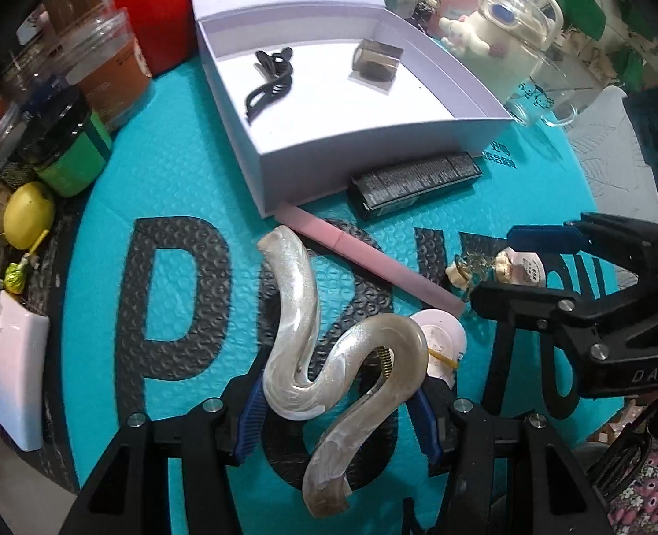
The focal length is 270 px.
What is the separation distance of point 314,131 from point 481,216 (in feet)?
0.495

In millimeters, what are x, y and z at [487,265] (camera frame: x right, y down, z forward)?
(102, -2, 153)

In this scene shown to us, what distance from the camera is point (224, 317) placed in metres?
0.144

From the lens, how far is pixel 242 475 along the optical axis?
0.116 meters

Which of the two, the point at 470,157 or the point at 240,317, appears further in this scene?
the point at 470,157

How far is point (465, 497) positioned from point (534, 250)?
16.2 cm

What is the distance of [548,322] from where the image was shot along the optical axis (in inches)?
3.02

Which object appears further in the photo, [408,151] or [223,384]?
[408,151]

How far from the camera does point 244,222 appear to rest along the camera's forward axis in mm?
163

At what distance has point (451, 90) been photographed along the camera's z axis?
21.3 cm

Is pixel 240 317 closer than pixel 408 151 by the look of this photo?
Yes

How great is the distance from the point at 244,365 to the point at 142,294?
80 mm

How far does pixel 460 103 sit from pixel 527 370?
0.257 m

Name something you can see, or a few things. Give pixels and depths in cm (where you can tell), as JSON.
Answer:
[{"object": "black hair clip", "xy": [269, 84], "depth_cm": 17.7}, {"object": "red container", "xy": [153, 22]}, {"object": "small smoky case", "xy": [376, 63], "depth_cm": 20.3}, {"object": "teal bubble-textured mat", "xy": [168, 169], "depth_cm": 16.7}, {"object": "white box", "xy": [266, 169], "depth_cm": 12.4}, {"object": "pink stick", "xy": [367, 259], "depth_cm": 15.9}]

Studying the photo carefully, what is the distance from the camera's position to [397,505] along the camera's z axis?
4.70 inches

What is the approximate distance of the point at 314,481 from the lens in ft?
0.252

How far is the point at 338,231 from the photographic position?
16.1cm

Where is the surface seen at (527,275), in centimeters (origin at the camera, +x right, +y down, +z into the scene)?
(14.9, 0.4, 16.4)
